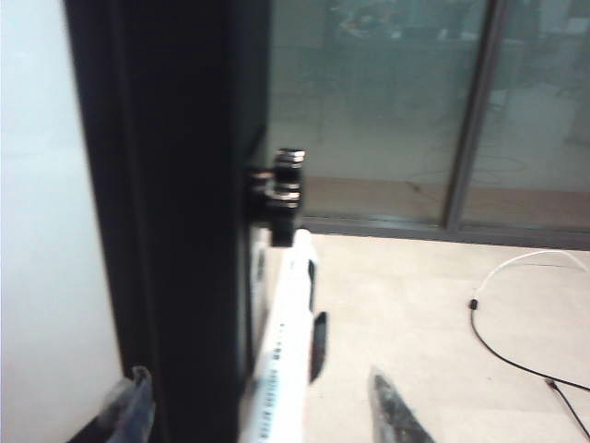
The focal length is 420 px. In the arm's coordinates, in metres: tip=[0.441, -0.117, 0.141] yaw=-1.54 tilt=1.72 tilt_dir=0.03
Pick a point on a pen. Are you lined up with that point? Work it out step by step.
Pen: pixel (286, 341)
Spot straight below the gripper: (261, 383)
Error right in the image: about 0.005 m
Error up in the image: about 0.015 m
Image right, in the arm's axes = (cos(yaw), sin(yaw)) = (cos(-1.54), sin(-1.54)) = (0.031, -1.000)
Image up, in the arm's axes = (-sin(yaw), cos(yaw)) = (1.000, 0.031)
Move = error right * image right + error up * image up = 0.005 * (0.031, -1.000) + 0.015 * (1.000, 0.031) = (0.015, -0.005) m
Target = tip + move = (0.441, -0.117) + (0.015, -0.005) = (0.456, -0.122) m
Distance to move = sqrt(0.015^2 + (-0.005)^2) = 0.016 m
Lined up (within 0.02 m)? 0.016 < 0.02, so yes
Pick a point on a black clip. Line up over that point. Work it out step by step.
Black clip: pixel (281, 194)
Spot straight below the gripper: (261, 383)
Error right in the image: about 0.003 m
Error up in the image: about 0.009 m
Image right, in the arm's axes = (cos(yaw), sin(yaw)) = (cos(-1.54), sin(-1.54)) = (0.031, -1.000)
Image up, in the arm's axes = (-sin(yaw), cos(yaw)) = (1.000, 0.031)
Move = error right * image right + error up * image up = 0.003 * (0.031, -1.000) + 0.009 * (1.000, 0.031) = (0.009, -0.003) m
Target = tip + move = (0.441, -0.117) + (0.009, -0.003) = (0.450, -0.120) m
Distance to move = sqrt(0.009^2 + (-0.003)^2) = 0.009 m
Lined up before the move (within 0.02 m)? 0.009 < 0.02, so yes
